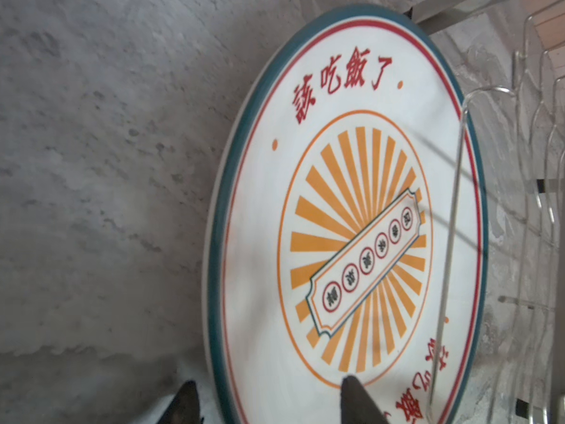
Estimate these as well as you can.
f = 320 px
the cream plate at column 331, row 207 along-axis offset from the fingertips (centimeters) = 7
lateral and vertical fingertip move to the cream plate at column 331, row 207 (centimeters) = right: 3, then up: 2
